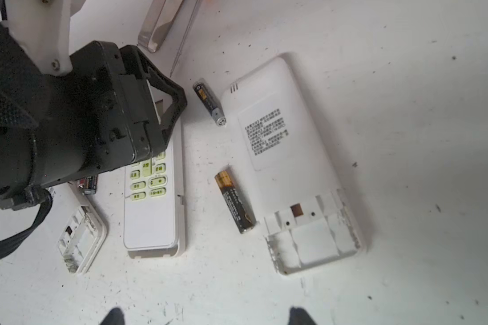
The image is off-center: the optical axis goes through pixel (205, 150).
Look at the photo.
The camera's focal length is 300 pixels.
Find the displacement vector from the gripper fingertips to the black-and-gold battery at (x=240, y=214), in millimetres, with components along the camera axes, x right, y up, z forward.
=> (23, 11, 108)
